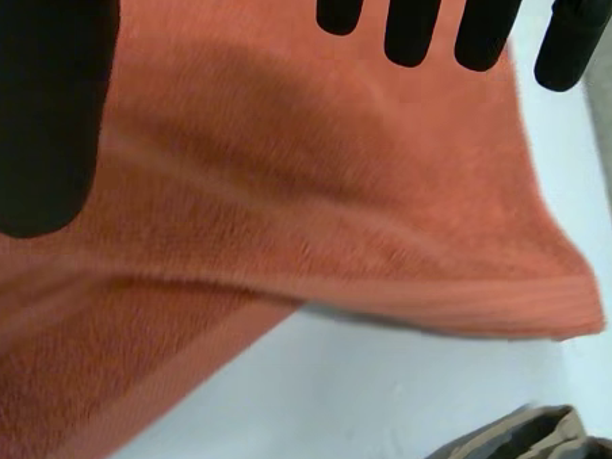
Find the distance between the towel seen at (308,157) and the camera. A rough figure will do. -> 0.24 m.
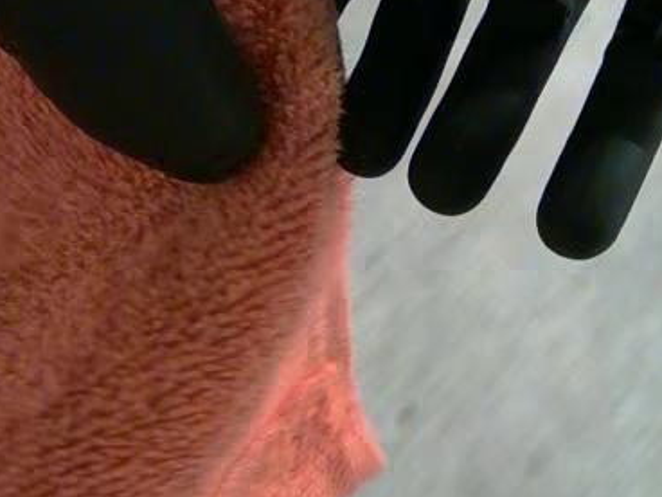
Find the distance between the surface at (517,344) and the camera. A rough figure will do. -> 0.57 m.
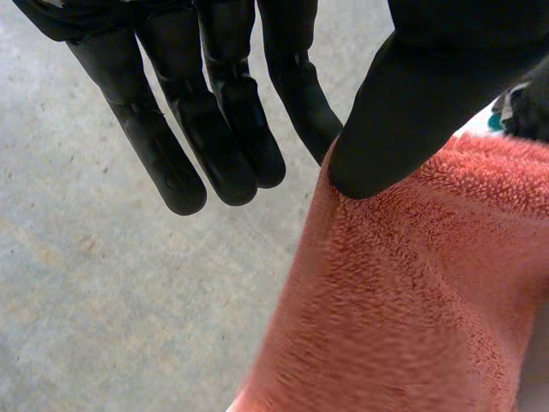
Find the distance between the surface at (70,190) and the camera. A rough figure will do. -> 0.60 m.
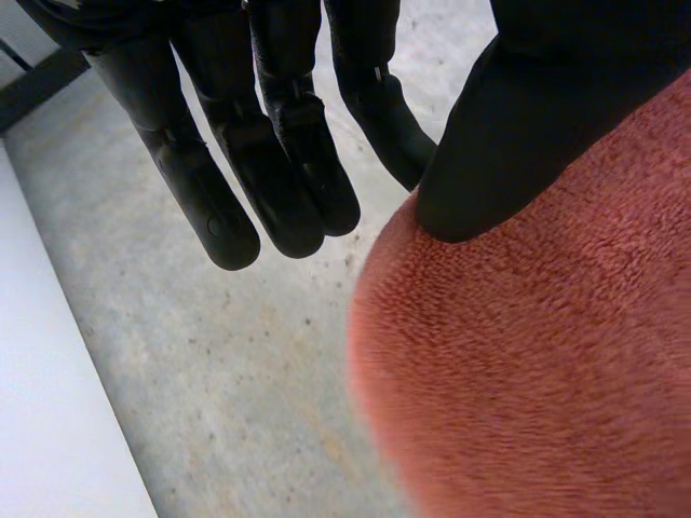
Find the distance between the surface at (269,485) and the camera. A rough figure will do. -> 0.50 m.
